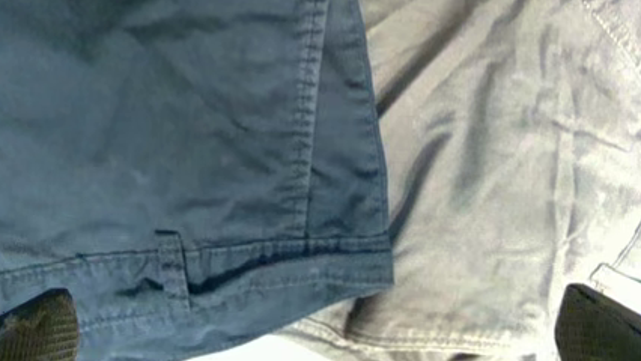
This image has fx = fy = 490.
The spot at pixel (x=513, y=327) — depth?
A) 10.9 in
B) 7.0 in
A

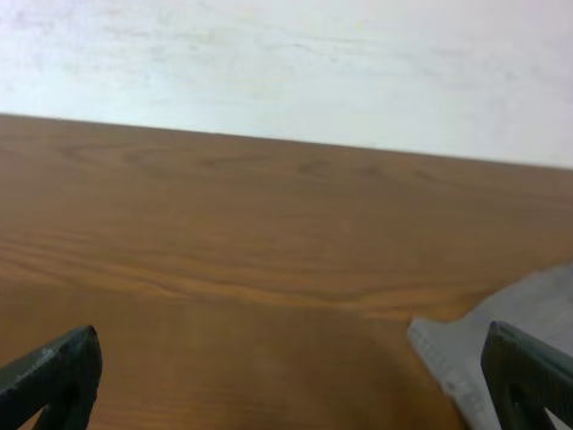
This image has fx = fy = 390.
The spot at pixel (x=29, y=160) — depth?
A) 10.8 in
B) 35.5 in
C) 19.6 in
C

